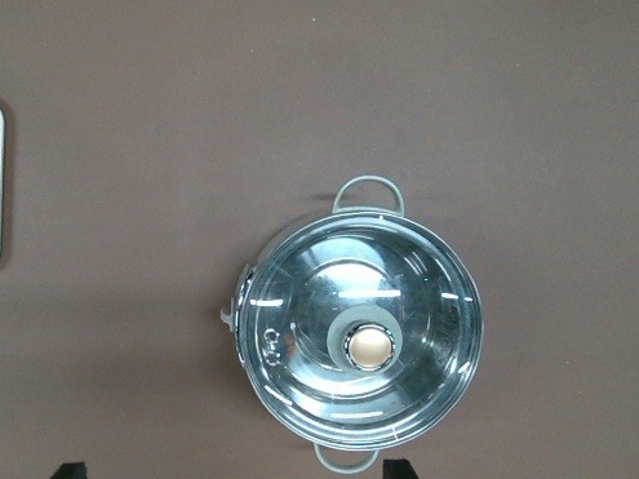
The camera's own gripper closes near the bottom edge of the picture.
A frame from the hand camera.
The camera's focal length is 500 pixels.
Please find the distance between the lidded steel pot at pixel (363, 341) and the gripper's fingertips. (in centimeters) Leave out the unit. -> 29.6
